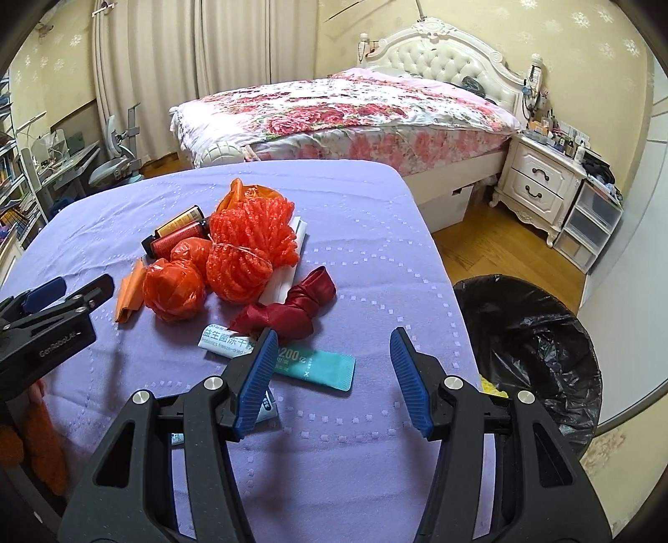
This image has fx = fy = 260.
- How far does the camera sit from the spot at pixel x=333, y=304?
a. 17.4cm
b. 10.4cm
c. 6.2cm
- a
- How far does the camera sit from the spot at pixel x=239, y=316?
a. 133.5cm
b. 30.1cm
c. 14.3cm
d. 63.4cm
- c
- Kindly provide the distance between the spot at pixel x=432, y=306 and the spot at pixel x=333, y=304.
a. 4.2cm
b. 2.6cm
c. 6.9cm
d. 1.5cm
- c
- The spot at pixel x=432, y=306 — depth?
a. 11.7cm
b. 24.8cm
c. 17.1cm
- c
